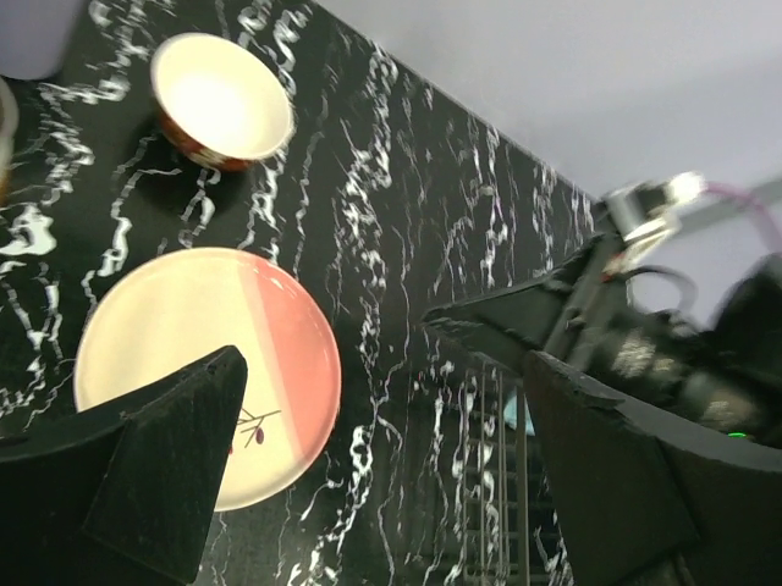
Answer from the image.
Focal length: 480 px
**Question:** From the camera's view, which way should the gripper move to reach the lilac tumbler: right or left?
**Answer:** Left.

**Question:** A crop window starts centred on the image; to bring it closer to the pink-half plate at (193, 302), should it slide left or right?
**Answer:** Left.

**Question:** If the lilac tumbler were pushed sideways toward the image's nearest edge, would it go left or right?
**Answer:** Left.

